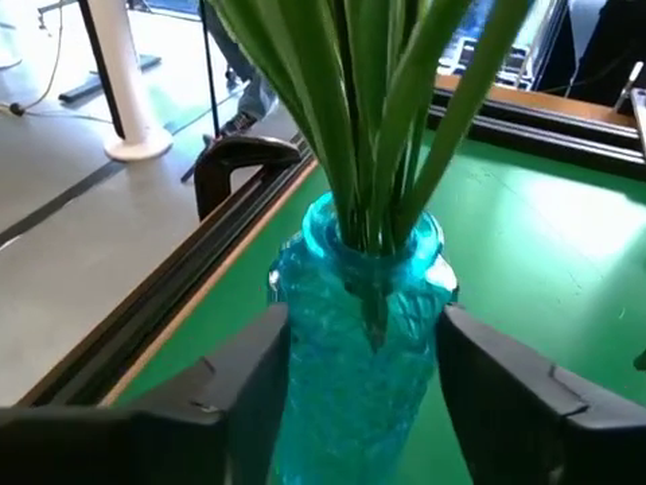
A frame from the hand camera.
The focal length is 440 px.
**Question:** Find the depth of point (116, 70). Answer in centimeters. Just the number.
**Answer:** 188.8

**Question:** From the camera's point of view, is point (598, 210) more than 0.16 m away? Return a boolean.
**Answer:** true

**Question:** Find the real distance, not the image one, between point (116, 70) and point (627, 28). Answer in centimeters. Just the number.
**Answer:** 189.4

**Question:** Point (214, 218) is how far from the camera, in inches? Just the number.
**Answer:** 11.9

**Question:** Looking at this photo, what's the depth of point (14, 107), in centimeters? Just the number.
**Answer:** 235.8

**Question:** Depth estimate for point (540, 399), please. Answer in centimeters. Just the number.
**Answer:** 6.2

